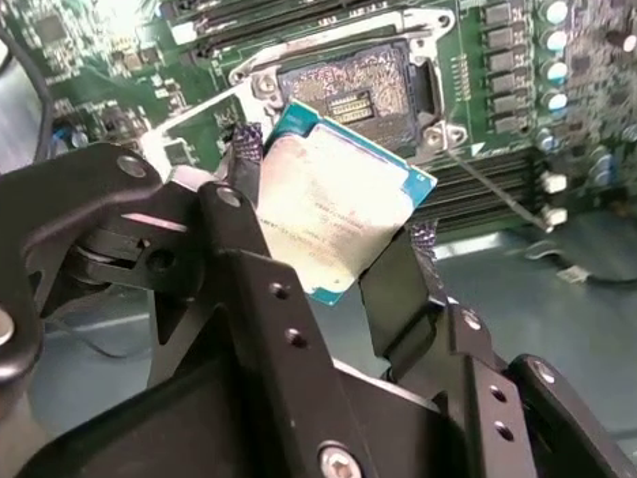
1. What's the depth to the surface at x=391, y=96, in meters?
The surface at x=391, y=96 sits about 0.253m away.
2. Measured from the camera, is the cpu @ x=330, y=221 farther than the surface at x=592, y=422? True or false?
True.
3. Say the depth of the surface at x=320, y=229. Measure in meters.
I'd estimate 0.150m.
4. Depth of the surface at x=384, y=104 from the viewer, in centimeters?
Looks like 25.5cm.
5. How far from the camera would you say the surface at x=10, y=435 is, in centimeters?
Its depth is about 5.9cm.
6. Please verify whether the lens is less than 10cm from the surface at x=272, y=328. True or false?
True.
